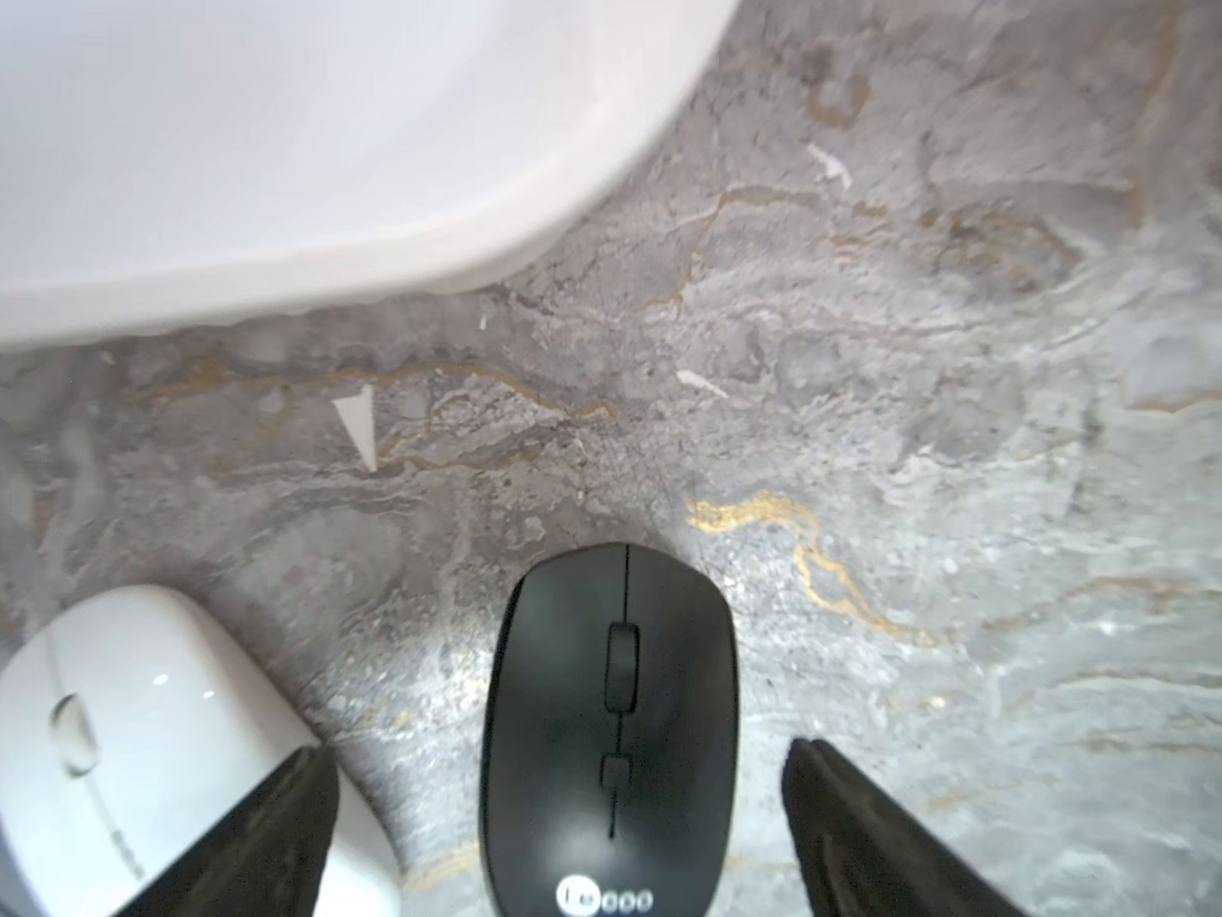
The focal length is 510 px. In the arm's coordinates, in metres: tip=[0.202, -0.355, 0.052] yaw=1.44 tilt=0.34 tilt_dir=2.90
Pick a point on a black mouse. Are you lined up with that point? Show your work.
Black mouse: pixel (612, 714)
Going straight down, the gripper lands at: (557, 704)
Error right in the picture ≈ 0.011 m
Error up in the picture ≈ -0.002 m
Picture right, in the arm's axes = (cos(yaw), sin(yaw)) = (cos(1.44), sin(1.44)) = (0.130, 0.991)
Picture up, in the arm's axes = (-sin(yaw), cos(yaw)) = (-0.991, 0.130)
Move = error right · picture right + error up · picture up = 0.011 · (0.130, 0.991) + (-0.002) · (-0.991, 0.130) = (0.003, 0.011) m
Goal = tip + move = (0.202, -0.355) + (0.003, 0.011) = (0.205, -0.344) m
Distance to move = √(0.003² + 0.011²) = 0.011 m
Lined up (within 0.02 m)? 0.011 < 0.02, so yes
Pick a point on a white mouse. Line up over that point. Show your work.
White mouse: pixel (141, 730)
Going straight down, the gripper lands at: (557, 704)
Error right in the picture ≈ -0.094 m
Error up in the picture ≈ -0.006 m
Picture right, in the arm's axes = (cos(yaw), sin(yaw)) = (cos(1.44), sin(1.44)) = (0.130, 0.991)
Picture up, in the arm's axes = (-sin(yaw), cos(yaw)) = (-0.991, 0.130)
Move = error right · picture right + error up · picture up = -0.094 · (0.130, 0.991) + (-0.006) · (-0.991, 0.130) = (-0.006, -0.094) m
Goal = tip + move = (0.202, -0.355) + (-0.006, -0.094) = (0.196, -0.449) m
Distance to move = √((-0.006)² + (-0.094)²) = 0.094 m
Lined up already (within 0.02 m)? 0.094 ≥ 0.02, so no
